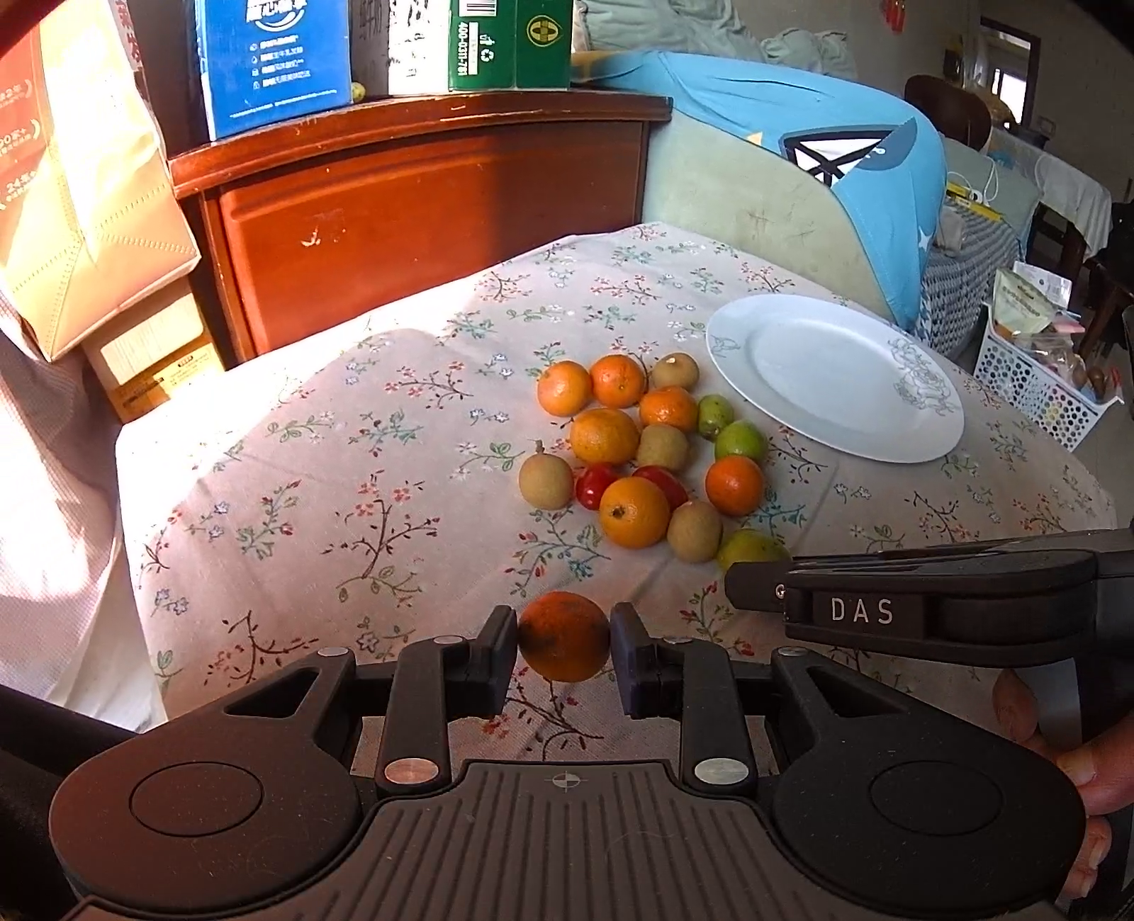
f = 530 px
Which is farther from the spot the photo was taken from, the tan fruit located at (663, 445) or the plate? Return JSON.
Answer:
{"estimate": "plate"}
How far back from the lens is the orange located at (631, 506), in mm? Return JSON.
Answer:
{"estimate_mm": 225}
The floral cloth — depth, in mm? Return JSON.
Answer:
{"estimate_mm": 253}
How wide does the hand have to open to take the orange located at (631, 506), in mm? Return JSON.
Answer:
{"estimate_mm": 31}
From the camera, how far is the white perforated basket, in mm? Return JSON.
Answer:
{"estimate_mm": 917}
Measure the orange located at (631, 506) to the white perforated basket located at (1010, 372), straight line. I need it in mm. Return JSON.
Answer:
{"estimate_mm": 1276}
